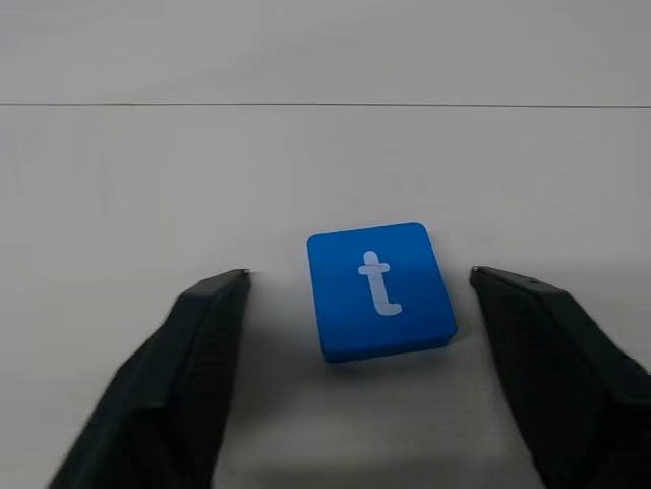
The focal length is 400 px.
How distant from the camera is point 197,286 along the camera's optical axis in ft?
0.28

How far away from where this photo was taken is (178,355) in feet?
0.20

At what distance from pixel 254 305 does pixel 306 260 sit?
0.02 m

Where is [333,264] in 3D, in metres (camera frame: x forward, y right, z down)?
(0.099, 0.003, 0.005)

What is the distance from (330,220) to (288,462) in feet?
0.21

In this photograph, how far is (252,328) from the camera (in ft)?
0.33

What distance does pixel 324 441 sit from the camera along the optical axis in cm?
8.7

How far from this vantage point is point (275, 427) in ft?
0.29

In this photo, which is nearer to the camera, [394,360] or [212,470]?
[212,470]

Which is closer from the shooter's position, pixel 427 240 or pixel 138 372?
pixel 138 372

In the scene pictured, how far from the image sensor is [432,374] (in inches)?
3.82

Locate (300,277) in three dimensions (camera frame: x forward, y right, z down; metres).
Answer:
(0.110, -0.005, 0.009)

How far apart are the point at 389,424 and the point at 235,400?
35mm

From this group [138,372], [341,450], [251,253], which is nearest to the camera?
[138,372]

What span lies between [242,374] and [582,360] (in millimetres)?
69

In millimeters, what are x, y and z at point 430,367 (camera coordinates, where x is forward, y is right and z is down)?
(98, 27, 30)

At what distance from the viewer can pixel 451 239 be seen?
115 mm

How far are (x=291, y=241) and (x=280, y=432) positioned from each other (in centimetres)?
5.0

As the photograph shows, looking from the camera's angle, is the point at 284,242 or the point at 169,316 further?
the point at 284,242

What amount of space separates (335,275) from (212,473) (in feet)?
0.16

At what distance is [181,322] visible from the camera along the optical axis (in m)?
0.07

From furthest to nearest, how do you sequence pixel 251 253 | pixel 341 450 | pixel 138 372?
pixel 251 253, pixel 341 450, pixel 138 372

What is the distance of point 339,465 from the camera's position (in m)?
0.08
